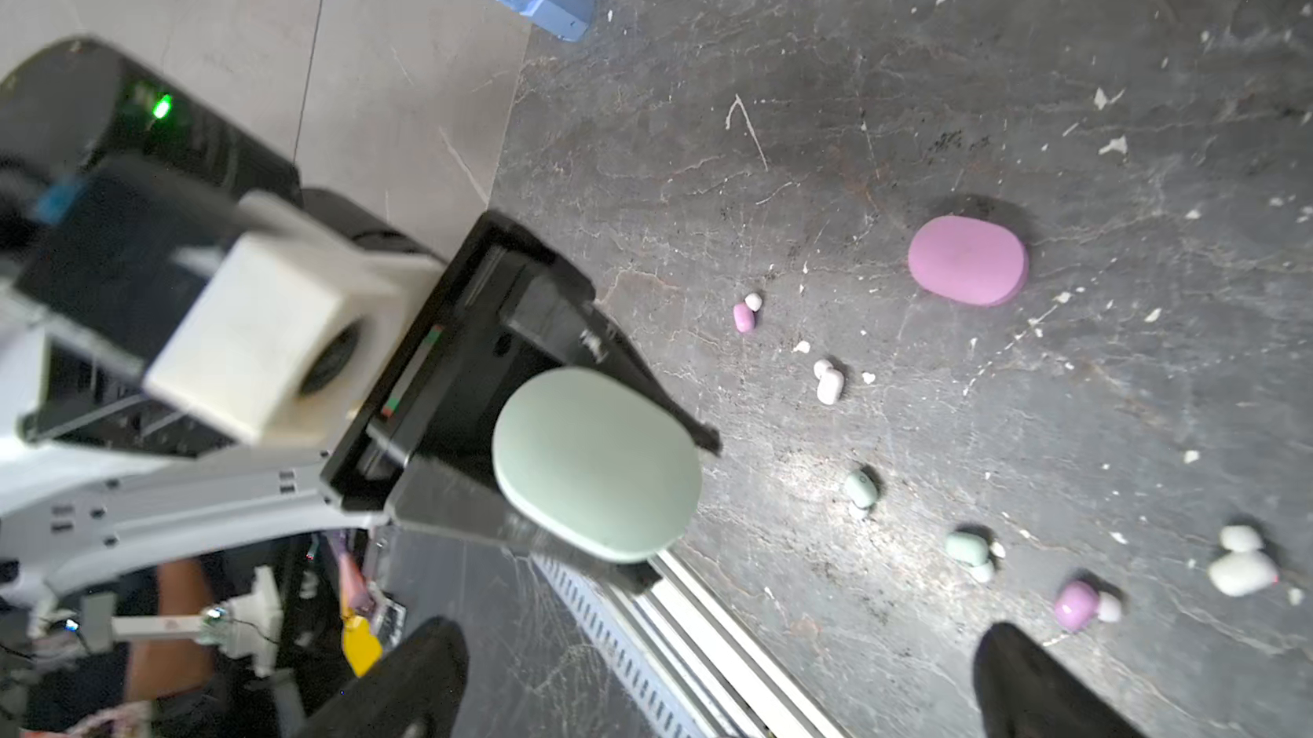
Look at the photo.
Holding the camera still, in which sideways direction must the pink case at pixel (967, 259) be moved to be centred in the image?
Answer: left
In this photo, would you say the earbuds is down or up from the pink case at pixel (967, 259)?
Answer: down
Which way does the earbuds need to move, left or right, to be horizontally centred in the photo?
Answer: left
